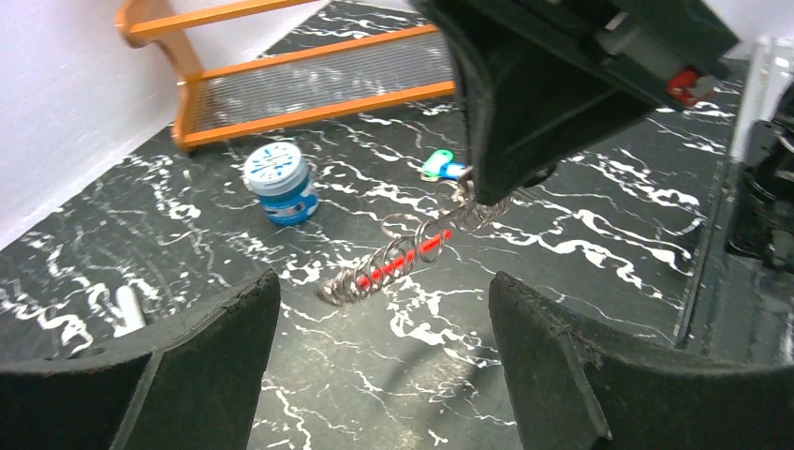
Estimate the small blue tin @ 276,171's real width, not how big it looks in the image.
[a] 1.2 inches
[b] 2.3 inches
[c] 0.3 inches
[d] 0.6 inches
[b] 2.3 inches
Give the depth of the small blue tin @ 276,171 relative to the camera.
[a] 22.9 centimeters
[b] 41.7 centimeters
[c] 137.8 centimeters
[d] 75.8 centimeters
[b] 41.7 centimeters
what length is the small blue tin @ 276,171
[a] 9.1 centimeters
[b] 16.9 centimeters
[a] 9.1 centimeters
